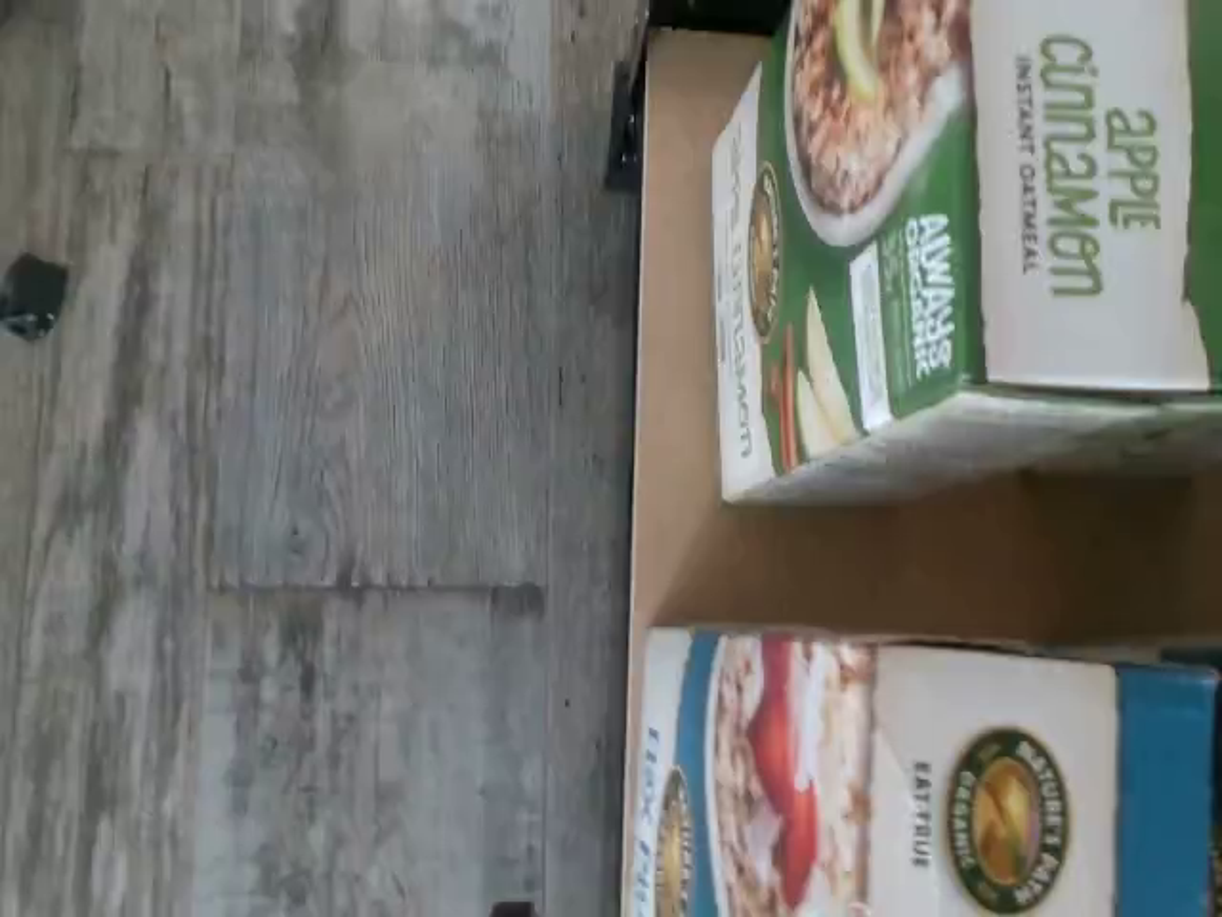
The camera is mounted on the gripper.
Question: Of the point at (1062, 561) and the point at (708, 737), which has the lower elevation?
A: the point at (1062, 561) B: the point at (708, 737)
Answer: A

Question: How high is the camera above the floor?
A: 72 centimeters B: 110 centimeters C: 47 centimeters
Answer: C

